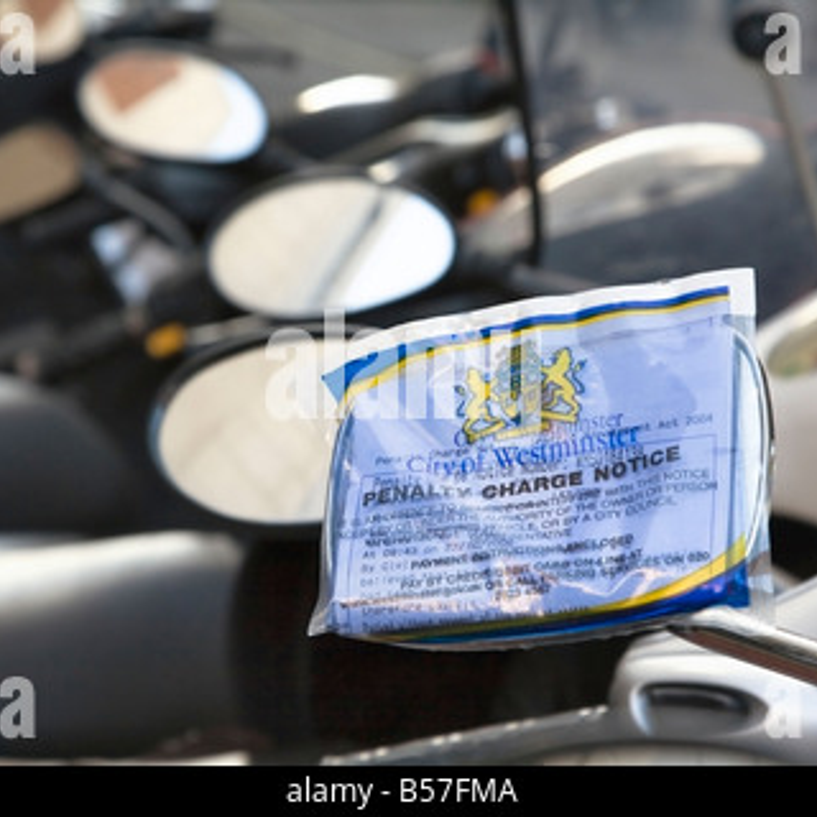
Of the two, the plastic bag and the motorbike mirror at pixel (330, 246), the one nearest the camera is the plastic bag.
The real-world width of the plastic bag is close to 15.7 centimetres.
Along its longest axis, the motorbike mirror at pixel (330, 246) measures 14.6 centimetres.
